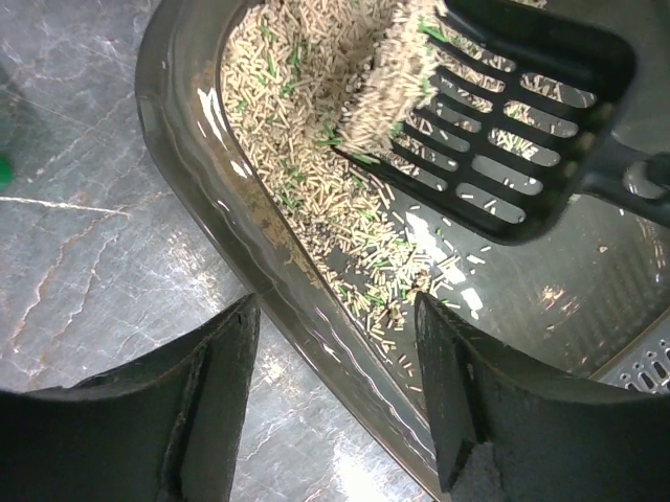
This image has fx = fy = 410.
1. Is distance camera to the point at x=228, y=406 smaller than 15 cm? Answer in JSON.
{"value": true}
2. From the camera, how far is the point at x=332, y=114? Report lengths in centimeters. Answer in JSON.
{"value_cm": 23.4}
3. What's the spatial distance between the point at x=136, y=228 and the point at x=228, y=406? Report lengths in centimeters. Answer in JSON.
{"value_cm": 16.3}
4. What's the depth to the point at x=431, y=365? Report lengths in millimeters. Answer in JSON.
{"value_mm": 122}
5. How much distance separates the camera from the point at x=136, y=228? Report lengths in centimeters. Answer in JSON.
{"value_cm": 23.5}
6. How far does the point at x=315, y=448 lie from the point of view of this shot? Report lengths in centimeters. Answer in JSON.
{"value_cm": 28.3}
